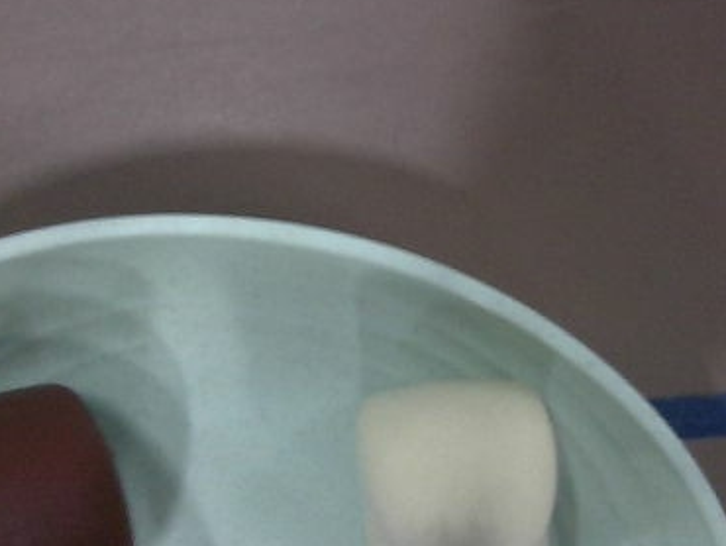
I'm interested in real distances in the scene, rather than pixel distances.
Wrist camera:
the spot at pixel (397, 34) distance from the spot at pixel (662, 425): 79mm
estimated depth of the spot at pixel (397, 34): 152mm
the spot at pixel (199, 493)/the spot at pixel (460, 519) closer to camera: the spot at pixel (460, 519)
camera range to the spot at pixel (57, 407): 157mm
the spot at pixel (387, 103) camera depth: 156mm
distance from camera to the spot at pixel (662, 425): 148mm
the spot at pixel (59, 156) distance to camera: 161mm
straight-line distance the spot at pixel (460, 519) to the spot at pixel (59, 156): 92mm
